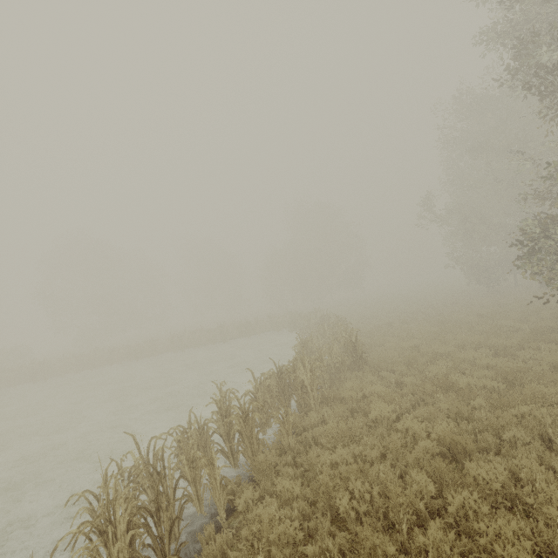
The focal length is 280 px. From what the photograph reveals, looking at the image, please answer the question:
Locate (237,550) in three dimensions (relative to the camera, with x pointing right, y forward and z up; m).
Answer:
(-0.69, 4.64, -4.52)

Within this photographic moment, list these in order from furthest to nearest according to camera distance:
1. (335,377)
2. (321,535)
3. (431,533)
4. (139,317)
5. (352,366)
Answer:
(139,317), (352,366), (335,377), (321,535), (431,533)

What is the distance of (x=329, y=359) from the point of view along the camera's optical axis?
10922mm

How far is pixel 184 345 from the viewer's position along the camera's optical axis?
2900 centimetres

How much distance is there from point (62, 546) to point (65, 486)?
3026 millimetres

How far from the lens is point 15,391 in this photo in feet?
73.8

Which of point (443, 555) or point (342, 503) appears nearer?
point (443, 555)

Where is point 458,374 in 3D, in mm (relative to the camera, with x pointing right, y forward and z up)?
(5599, 8719, -2983)

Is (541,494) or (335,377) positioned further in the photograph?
(335,377)

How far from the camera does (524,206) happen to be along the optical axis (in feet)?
41.4

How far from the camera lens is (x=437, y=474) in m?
5.04

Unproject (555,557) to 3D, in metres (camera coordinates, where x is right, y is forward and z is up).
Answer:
(3.55, 3.57, -3.57)

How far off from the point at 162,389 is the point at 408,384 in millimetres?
14081

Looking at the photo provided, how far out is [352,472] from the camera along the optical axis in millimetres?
5285

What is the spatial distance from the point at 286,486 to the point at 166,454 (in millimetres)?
5536

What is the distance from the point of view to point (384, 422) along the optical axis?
285 inches

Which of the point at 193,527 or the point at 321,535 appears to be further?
the point at 193,527

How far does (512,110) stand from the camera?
19562 millimetres

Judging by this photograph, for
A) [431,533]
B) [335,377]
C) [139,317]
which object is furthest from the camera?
[139,317]

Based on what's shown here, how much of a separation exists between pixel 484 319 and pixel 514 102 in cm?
1627

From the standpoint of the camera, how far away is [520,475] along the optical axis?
15.7 ft
